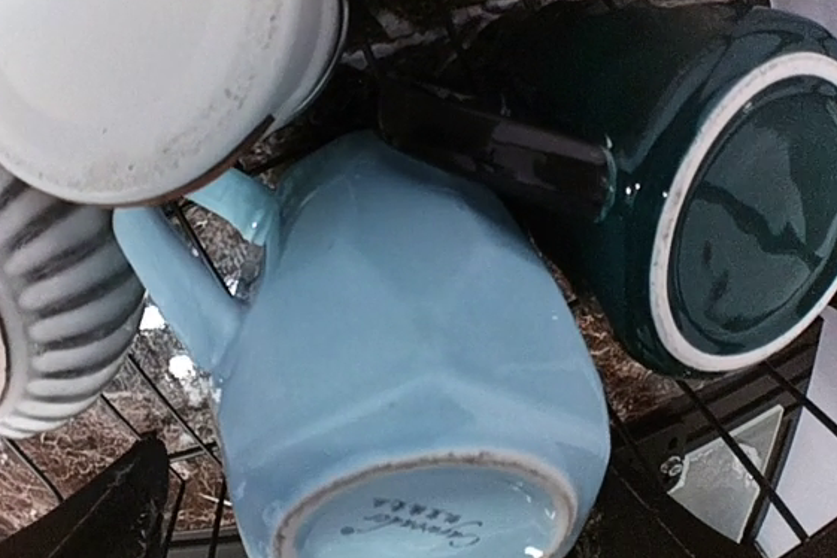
> Robot, is the green mug @ (713, 187) under 6 centimetres from your finger tips?
[A] Yes
[B] No
[B] No
